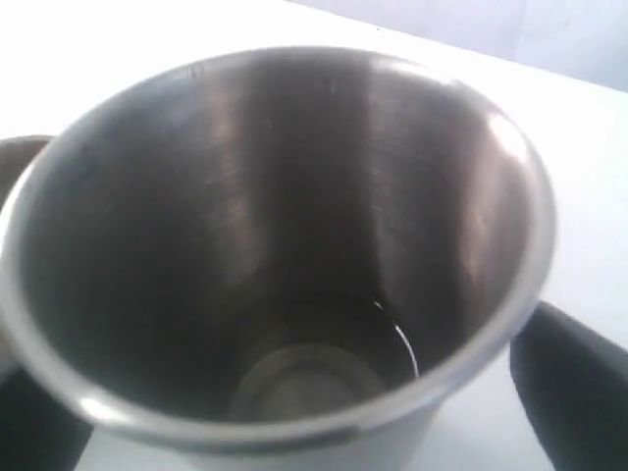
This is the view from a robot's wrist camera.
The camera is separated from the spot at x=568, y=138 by 10 in.
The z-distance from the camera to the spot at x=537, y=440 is 6 in.
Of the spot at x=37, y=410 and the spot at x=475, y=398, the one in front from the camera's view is the spot at x=37, y=410.
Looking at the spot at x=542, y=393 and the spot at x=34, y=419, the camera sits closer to the spot at x=34, y=419.
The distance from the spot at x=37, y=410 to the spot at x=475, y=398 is 5 in.
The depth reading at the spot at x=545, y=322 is 4 in.
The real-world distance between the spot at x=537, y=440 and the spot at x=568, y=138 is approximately 7 in.
